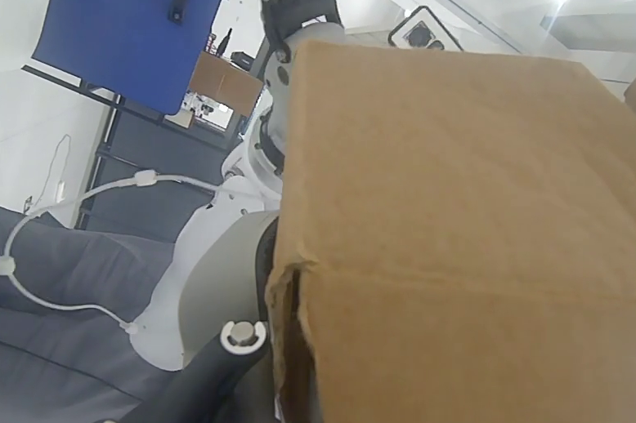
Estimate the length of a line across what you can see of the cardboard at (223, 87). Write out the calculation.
True span: about 8.3 cm
Endpoints: (217, 101), (234, 66)
Apparent span = sqrt((234 - 217)^2 + (101 - 66)^2) = 39 px
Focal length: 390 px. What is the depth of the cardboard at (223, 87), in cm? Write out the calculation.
Distance from the camera = focal length * true span / apparent span = 390 * 8.3 / 39 = 83.0 cm
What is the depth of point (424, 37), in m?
0.27
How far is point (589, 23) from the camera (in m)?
4.22
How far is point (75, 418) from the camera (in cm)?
72.2
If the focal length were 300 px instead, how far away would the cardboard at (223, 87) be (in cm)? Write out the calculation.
Distance from the camera = focal length * true span / apparent span = 300 * 8.3 / 39 = 63.8 cm
